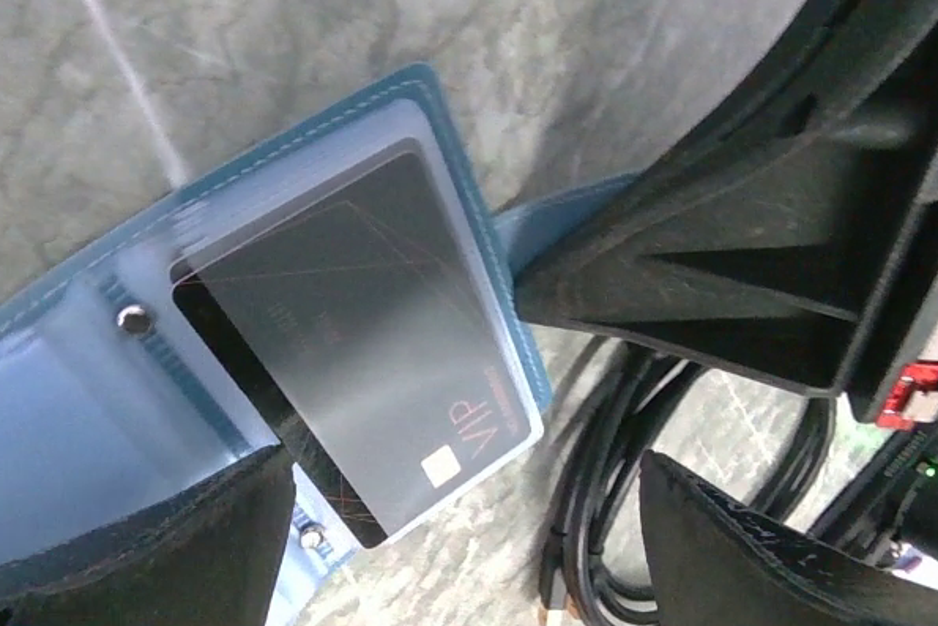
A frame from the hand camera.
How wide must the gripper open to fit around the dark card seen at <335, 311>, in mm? 56
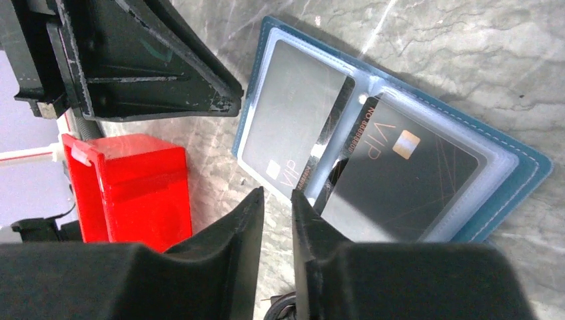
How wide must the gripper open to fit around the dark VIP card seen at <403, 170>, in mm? 53
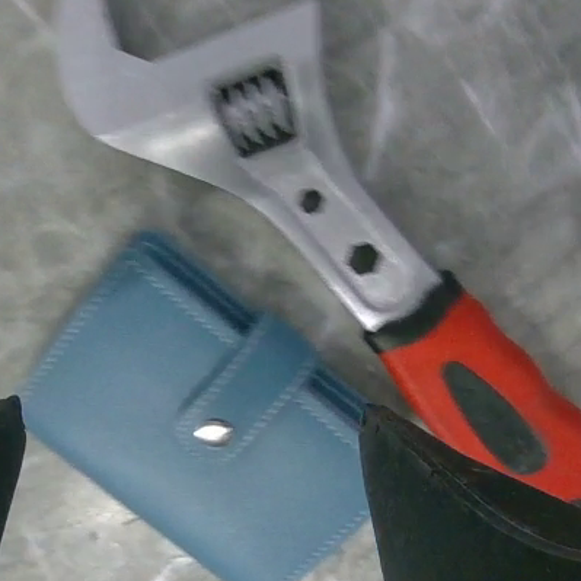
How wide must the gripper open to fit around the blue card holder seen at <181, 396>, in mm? 104
